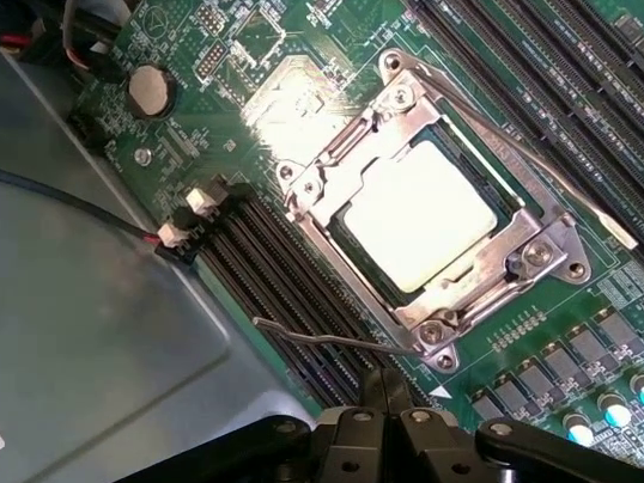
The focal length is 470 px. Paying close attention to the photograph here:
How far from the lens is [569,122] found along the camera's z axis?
14.5 centimetres

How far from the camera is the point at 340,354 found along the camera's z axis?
0.184 meters

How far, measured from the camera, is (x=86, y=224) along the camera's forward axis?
0.187 m

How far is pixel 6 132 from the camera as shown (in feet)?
0.620

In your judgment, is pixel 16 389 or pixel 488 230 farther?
pixel 488 230

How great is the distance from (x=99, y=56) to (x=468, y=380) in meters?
0.196

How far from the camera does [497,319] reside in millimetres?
163

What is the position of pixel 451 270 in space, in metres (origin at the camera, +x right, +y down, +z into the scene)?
(0.045, 0.010, 0.161)

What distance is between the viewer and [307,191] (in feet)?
0.585

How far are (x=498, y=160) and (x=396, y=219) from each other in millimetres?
39

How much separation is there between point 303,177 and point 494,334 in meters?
0.091

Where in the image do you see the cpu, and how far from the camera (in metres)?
[421, 225], 0.161 metres

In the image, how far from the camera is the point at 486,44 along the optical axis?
0.151 m

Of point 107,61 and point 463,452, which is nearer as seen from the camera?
point 463,452

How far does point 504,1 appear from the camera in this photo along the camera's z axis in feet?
0.483

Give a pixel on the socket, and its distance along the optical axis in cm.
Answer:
(512,261), 15.6 cm

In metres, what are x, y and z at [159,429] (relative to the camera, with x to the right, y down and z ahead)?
(-0.051, 0.060, 0.148)

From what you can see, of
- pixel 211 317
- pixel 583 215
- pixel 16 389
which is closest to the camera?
pixel 16 389

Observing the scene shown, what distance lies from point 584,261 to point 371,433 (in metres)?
0.094
